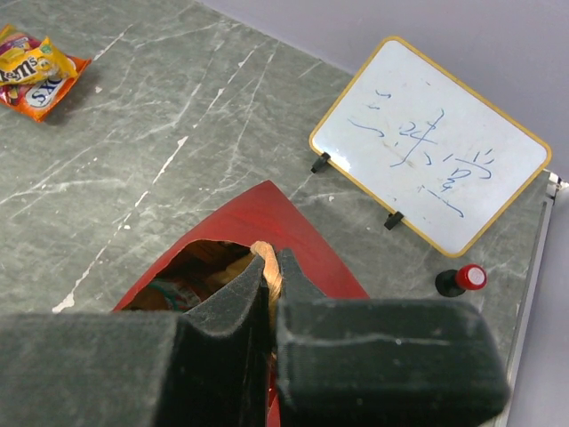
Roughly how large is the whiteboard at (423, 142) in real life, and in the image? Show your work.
Physical size ≈ 29.9 cm
Edge pixels: (349, 83), (506, 208)
Size in pixels = sqrt((506 - 349)^2 + (208 - 83)^2) = 201 px
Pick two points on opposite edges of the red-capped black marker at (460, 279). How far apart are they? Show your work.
Physical size ≈ 3.2 cm
Edge pixels: (458, 271), (464, 292)
Size in pixels = sqrt((464 - 458)^2 + (292 - 271)^2) = 22 px
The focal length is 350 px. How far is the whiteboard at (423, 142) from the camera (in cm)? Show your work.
Depth = focal length * physical size / size in pixels = 350 * 29.9 / 201 = 52.1 cm
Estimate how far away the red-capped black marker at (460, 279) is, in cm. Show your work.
Depth = focal length * physical size / size in pixels = 350 * 3.2 / 22 = 50.9 cm
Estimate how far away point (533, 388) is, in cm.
50.2
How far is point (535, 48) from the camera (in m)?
0.483
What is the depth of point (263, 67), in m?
0.649
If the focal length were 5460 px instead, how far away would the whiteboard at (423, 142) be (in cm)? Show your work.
Depth = focal length * physical size / size in pixels = 5460 * 29.9 / 201 = 812.2 cm
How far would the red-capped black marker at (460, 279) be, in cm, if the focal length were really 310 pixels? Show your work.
Depth = focal length * physical size / size in pixels = 310 * 3.2 / 22 = 45.1 cm
